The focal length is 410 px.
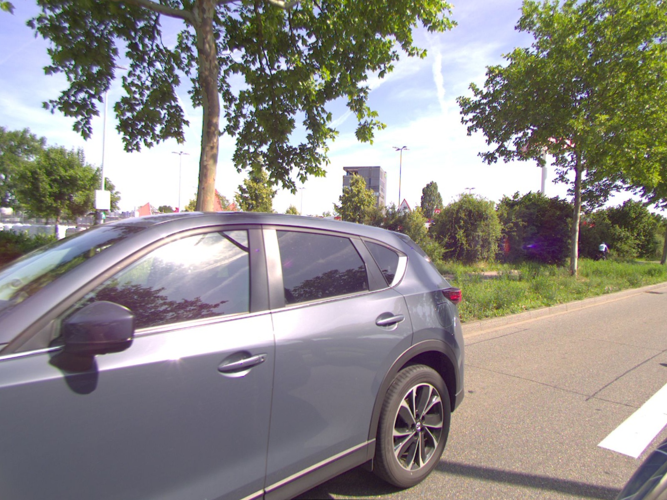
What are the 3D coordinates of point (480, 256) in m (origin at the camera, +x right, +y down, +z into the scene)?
(8.25, 0.37, 23.20)

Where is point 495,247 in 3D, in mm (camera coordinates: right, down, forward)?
(8828, -129, 22600)

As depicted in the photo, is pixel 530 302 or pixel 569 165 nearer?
pixel 530 302

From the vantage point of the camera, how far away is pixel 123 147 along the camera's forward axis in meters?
8.70

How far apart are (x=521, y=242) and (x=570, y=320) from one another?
23.2 metres

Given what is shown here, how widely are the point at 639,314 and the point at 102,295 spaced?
10.7 metres

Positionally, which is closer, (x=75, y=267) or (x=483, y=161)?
(x=75, y=267)

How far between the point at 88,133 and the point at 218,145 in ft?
10.6

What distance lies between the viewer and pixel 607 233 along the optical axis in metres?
37.9

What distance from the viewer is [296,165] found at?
869 centimetres

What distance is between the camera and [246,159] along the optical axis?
9.52 metres

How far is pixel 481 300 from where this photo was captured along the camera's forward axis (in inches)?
334

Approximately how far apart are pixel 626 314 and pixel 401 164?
41375 millimetres

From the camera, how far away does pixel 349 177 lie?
28.7 meters

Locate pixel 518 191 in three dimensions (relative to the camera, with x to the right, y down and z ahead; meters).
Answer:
(13.73, -4.17, 30.61)

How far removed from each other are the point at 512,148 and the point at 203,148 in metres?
15.3

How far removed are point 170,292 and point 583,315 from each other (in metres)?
9.20

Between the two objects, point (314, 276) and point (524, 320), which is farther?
point (524, 320)

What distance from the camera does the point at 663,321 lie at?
8.46 meters

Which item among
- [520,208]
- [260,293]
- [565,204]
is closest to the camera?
[260,293]

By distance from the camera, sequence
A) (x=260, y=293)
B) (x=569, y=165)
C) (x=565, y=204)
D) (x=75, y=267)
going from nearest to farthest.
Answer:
(x=75, y=267)
(x=260, y=293)
(x=569, y=165)
(x=565, y=204)

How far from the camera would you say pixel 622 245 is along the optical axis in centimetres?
4355

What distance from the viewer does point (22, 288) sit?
2505 millimetres
